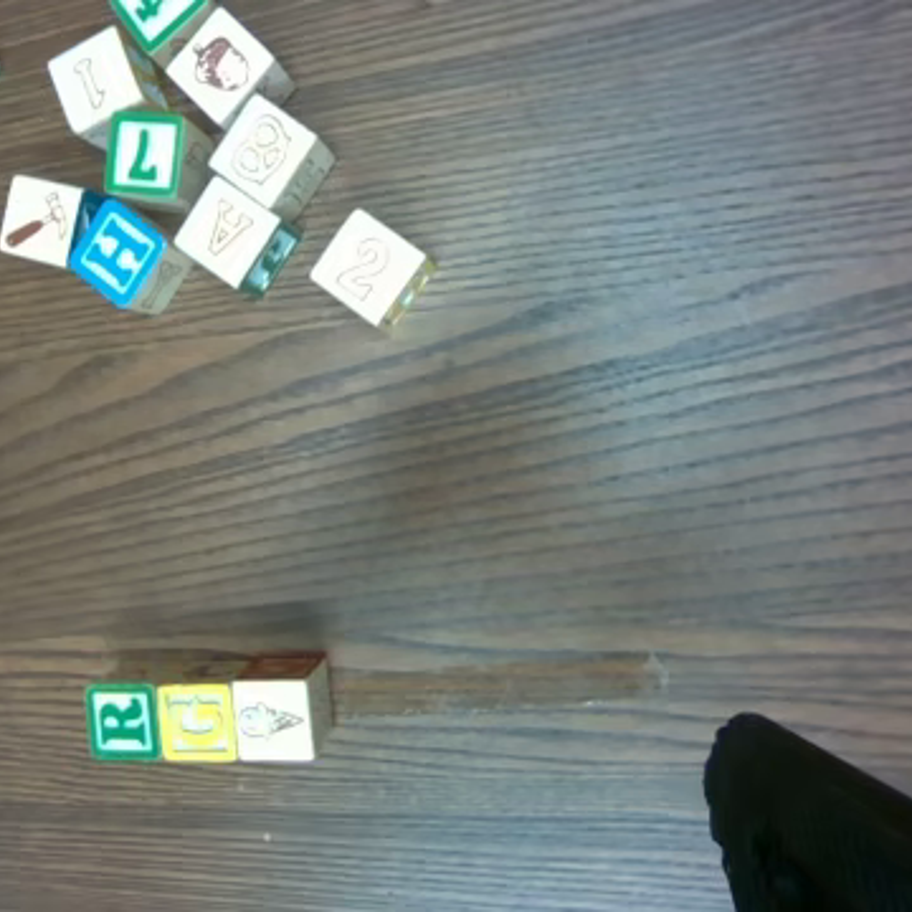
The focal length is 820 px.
Does nudging the yellow cube @ (196, 705) on its right side, as the camera sees it, move it closer or farther, relative to the pale wooden cube @ (376, 269)?
Farther
If a reach ended at the pale wooden cube @ (376, 269) instead of the yellow cube @ (196, 705), which way must the arm go to fix it, right or left?
Left
